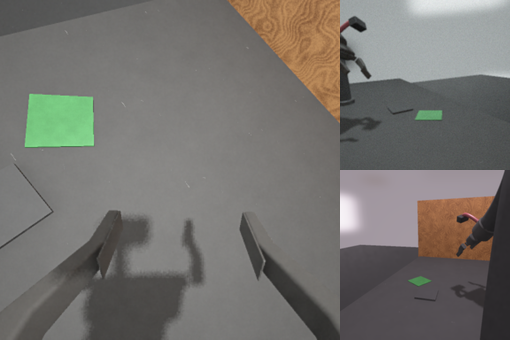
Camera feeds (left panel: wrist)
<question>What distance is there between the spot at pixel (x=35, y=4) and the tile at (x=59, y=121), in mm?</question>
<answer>roughly 1385 millimetres</answer>
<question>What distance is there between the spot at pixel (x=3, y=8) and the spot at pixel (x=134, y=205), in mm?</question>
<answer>roughly 1517 millimetres</answer>
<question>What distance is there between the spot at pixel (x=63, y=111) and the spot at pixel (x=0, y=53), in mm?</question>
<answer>roughly 137 millimetres</answer>
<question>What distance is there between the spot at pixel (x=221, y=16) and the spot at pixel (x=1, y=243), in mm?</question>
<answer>roughly 615 millimetres</answer>
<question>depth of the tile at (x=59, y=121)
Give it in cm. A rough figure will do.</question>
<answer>roughly 30 centimetres</answer>
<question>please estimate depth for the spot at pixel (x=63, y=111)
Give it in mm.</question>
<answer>roughly 306 millimetres</answer>
